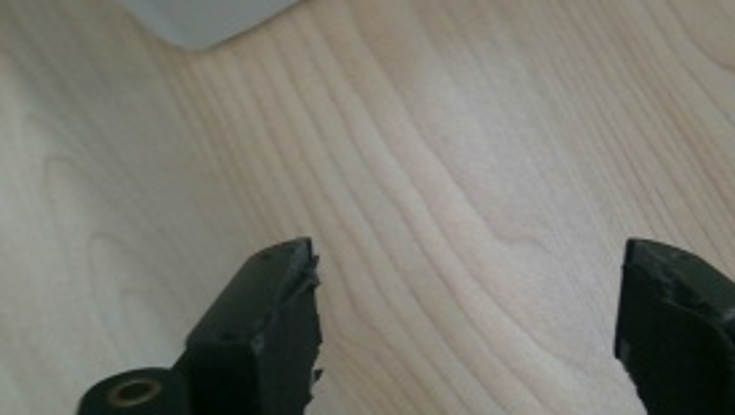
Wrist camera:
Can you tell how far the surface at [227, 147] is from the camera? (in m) about 0.200 m
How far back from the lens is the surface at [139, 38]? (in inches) about 8.1 in
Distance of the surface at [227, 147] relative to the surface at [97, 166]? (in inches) about 1.7 in
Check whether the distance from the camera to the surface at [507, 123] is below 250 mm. yes
